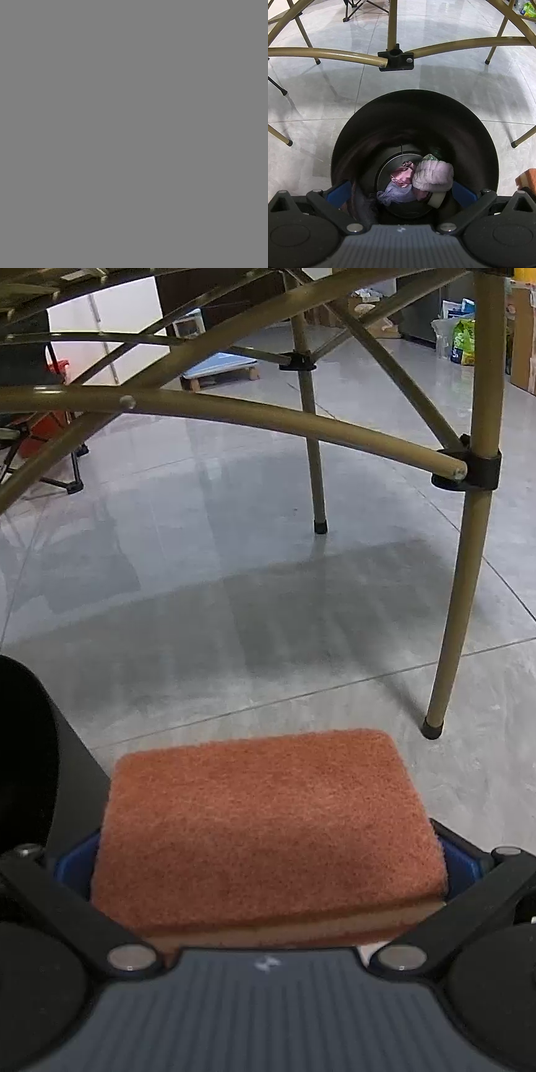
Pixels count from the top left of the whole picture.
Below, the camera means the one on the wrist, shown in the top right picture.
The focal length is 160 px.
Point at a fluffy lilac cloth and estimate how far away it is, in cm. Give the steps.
Location: (433, 175)
Edge pixels: (414, 174), (453, 178)
Size in the image = sqrt((453 - 414)**2 + (178 - 174)**2) = 39 px
True size ~ 8.7 cm
Depth = focal length * true size / size in the image = 160 * 8.7 / 39 = 35.7 cm
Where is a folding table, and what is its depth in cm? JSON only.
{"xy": [396, 57], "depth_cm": 18.5}
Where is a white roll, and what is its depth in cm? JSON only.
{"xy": [436, 199], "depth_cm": 36.2}
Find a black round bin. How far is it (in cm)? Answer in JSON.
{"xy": [413, 110], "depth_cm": 25.4}
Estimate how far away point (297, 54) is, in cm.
15.1
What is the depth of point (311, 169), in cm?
45.2
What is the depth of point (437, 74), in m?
0.579
